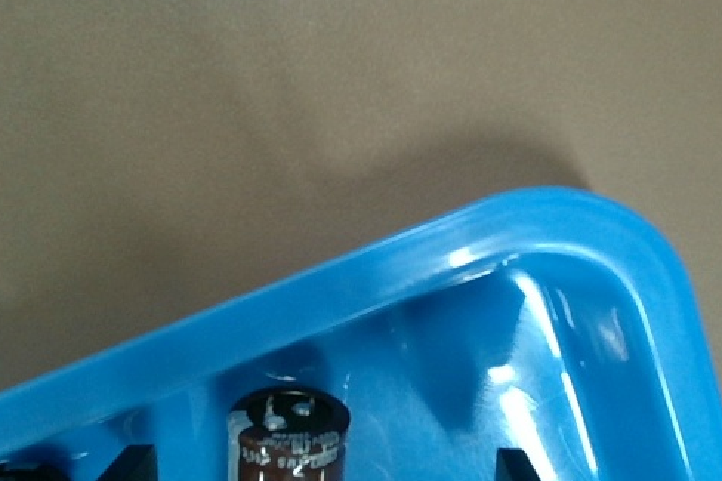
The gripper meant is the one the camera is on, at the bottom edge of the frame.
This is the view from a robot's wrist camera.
(1) Tell me the end-effector-frame translation to the capacitor seen at (287,429). I need it in centimetres.
Solution: 0.7 cm to the left, then 2.6 cm up, then 2.9 cm back
